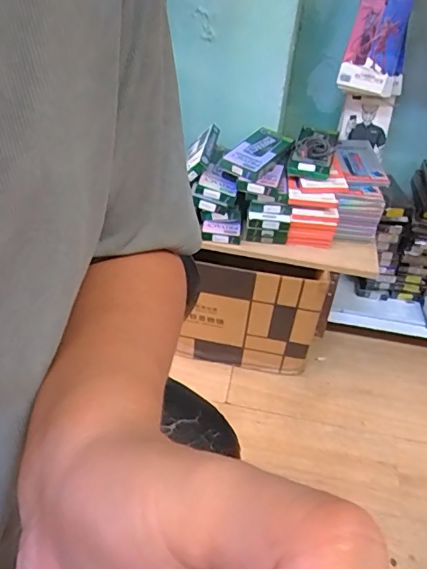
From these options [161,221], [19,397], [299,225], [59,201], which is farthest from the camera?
[299,225]

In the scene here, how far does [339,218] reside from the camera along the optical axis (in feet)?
3.391

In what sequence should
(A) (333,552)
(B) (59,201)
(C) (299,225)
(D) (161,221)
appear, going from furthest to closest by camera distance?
(C) (299,225) → (D) (161,221) → (B) (59,201) → (A) (333,552)

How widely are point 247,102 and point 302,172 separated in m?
0.235

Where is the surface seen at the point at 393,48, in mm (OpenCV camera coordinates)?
(411, -540, 1092)

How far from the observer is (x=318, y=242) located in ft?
3.517

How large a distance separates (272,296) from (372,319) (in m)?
0.355

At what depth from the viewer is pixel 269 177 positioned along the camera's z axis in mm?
1011

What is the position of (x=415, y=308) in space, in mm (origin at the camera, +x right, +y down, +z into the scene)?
(538, 64, 1286)

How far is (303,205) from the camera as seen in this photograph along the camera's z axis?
102.9 cm

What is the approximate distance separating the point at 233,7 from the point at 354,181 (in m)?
0.468

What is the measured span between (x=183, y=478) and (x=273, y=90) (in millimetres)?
1102

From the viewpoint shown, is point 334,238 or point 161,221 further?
point 334,238

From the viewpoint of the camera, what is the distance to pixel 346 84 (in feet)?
3.783

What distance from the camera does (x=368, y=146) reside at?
1164mm

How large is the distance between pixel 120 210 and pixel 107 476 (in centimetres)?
19.4

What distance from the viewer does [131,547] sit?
0.122 meters

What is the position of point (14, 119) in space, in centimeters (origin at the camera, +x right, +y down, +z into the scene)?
(-8.2, -6.8, 19.9)

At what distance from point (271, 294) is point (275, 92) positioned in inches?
18.19

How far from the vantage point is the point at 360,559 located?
8.9 centimetres

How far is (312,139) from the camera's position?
1133 millimetres

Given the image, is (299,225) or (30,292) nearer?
(30,292)

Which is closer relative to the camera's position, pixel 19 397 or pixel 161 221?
pixel 19 397
